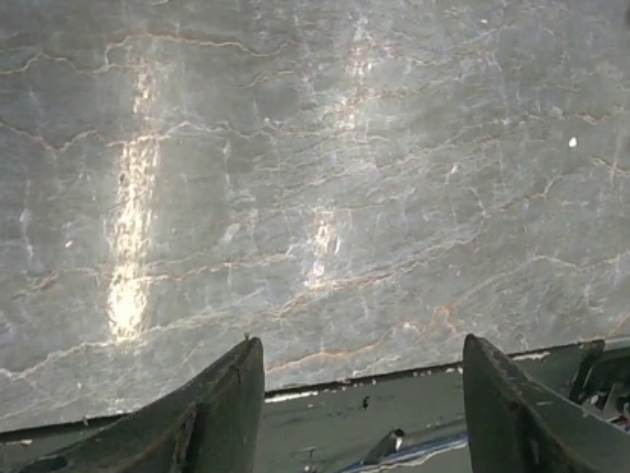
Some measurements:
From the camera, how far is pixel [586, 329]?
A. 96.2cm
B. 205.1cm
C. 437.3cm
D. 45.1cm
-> D. 45.1cm
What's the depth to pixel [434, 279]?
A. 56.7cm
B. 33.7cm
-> B. 33.7cm
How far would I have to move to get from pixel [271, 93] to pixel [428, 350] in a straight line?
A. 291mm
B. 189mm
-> B. 189mm
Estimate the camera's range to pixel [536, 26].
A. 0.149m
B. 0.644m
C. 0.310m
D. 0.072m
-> C. 0.310m
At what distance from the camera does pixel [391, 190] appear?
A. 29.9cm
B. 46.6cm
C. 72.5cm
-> A. 29.9cm
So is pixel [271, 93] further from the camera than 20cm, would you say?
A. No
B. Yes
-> B. Yes
